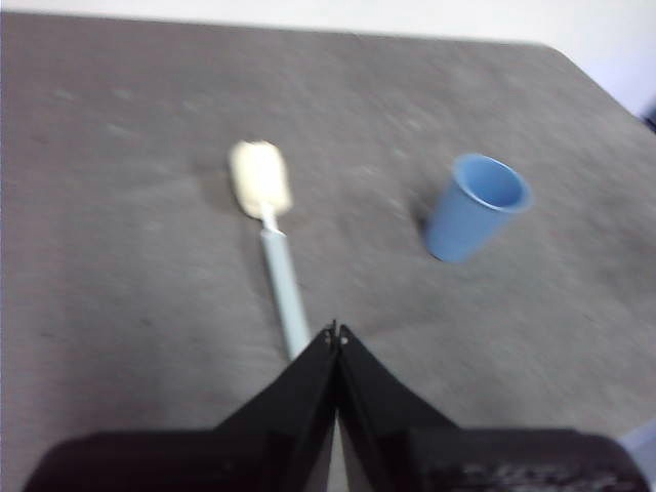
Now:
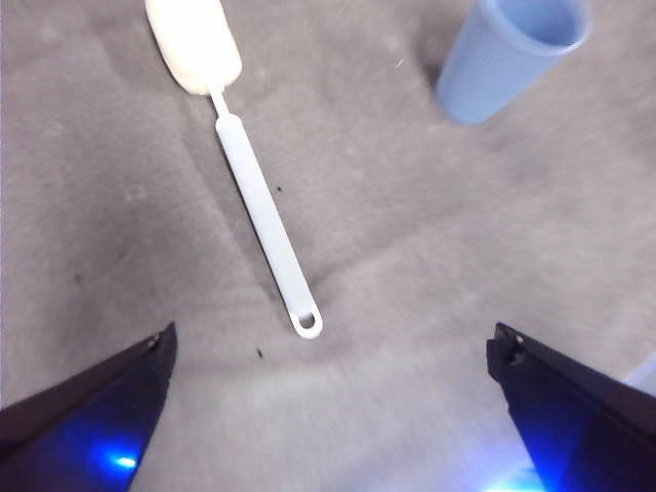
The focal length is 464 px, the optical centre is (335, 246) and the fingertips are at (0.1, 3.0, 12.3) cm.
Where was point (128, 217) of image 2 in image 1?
[190, 288]
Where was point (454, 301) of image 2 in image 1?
[424, 383]
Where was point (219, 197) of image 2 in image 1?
[256, 283]
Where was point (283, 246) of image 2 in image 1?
[298, 323]
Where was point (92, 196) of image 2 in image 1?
[169, 271]
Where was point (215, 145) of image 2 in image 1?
[260, 250]
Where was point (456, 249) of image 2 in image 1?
[430, 346]
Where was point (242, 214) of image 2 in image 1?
[269, 297]
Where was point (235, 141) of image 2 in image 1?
[277, 247]
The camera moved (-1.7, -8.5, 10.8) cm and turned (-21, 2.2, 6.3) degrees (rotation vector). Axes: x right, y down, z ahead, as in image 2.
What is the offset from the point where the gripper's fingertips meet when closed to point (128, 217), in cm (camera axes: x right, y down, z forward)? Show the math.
In image 1: (190, 288)
Lens distortion: small
With the camera's turn undone = (190, 288) rotated by (21, -2.2, -6.3) degrees = (162, 132)
Disparity in y = 132 - 217 = -85 px
Pixels from centre = 132 - 246 = -114 px
Depth = (focal length * move down - pixels from centre * move ahead) / disparity = (464 * (-8.5) - (-114) * 10.8) / (-85) = (-3944 - (-1231.2)) / (-85) = -2712.8 / (-85) = 31.9 cm
Right of the camera = (x - centre x) * depth / focal length = (128 - 335) * 31.9 / 464 = -14.2 cm
Down from the camera = (y - centre y) * depth / focal length = (217 - 246) * 31.9 / 464 = -2.0 cm
From the fingertips = (right, down, depth) - fingertips = (-14.2, -2.0, 31.9) - (0.1, 3.0, 12.3) = (-14.3, -5.0, 19.6) cm
Would closing now pinch that exact spot? no
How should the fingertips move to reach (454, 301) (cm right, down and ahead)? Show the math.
In image 1: (424, 383)
Lens distortion: small
With the camera's turn undone = (424, 383) rotated by (21, -2.2, -6.3) degrees = (407, 200)
Disparity in y = 200 - 301 = -101 px
Pixels from centre = 200 - 246 = -46 px
Depth = (focal length * move down - pixels from centre * move ahead) / disparity = (464 * (-8.5) - (-46) * 10.8) / (-101) = (-3944 - (-496.8)) / (-101) = -3447.2 / (-101) = 34.1 cm
Right of the camera = (x - centre x) * depth / focal length = (454 - 335) * 34.1 / 464 = 8.7 cm
Down from the camera = (y - centre y) * depth / focal length = (301 - 246) * 34.1 / 464 = 4.0 cm
From the fingertips = (right, down, depth) - fingertips = (8.7, 4.0, 34.1) - (0.1, 3.0, 12.3) = (8.6, 1.0, 21.8) cm
Would closing now pinch that exact spot? no
